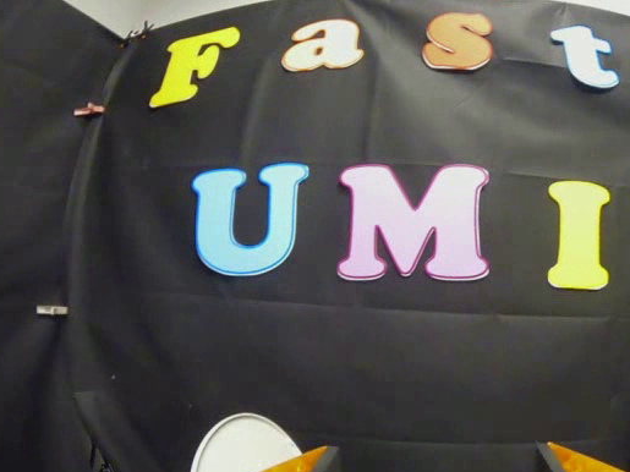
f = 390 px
**Determine whether the spot at pixel (516,418) is positioned at a distance of less than 200 centimetres from the camera.
Options: Yes | No**
Yes

**Looking at this photo, what's the depth of the spot at pixel (461,58)?
Options: 468.0 centimetres | 215.3 centimetres | 99.0 centimetres | 45.6 centimetres**
99.0 centimetres

**Find the distance between the spot at pixel (407,345) and the camera.
Options: 92.9 centimetres | 28.6 centimetres | 51.5 centimetres | 15.8 centimetres**
92.9 centimetres

**For this image, determine the depth of the spot at pixel (362,383).
Options: 44.5 centimetres | 95.1 centimetres**
95.1 centimetres

**How far is it from the spot at pixel (244,264) over to the spot at pixel (461,58)?
Options: 90.6 centimetres | 47.5 centimetres | 24.9 centimetres | 172.9 centimetres**
90.6 centimetres

